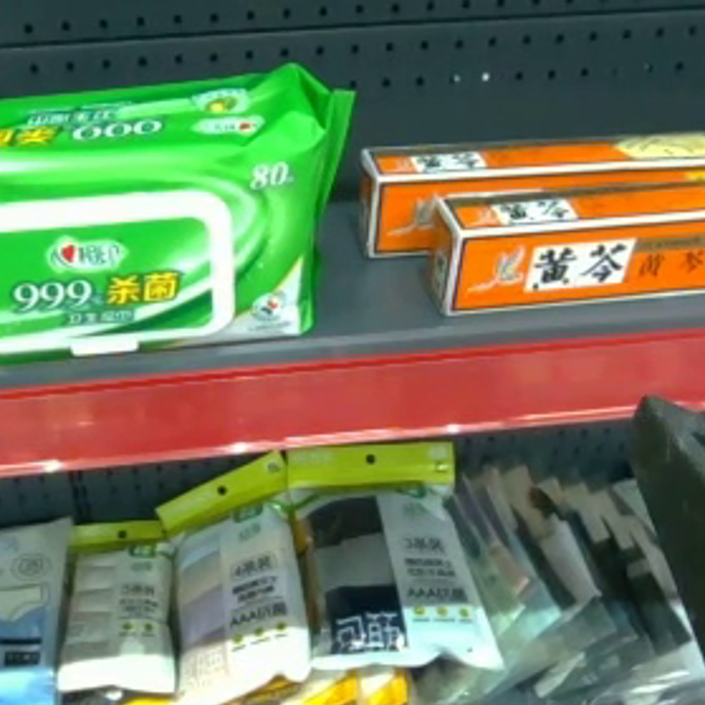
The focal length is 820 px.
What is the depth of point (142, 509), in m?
0.849
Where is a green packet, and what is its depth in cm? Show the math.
Pixel: (84, 223)
Edge pixels: (67, 97), (95, 351)
Size in pixels = √((95 - 67)² + (351 - 97)²) = 256 px
Actual size ≈ 10.7 cm
Depth = focal length · actual size / size in pixels = 820 · 10.7 / 256 = 34.3 cm
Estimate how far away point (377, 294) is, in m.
0.415
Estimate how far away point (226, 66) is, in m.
0.569
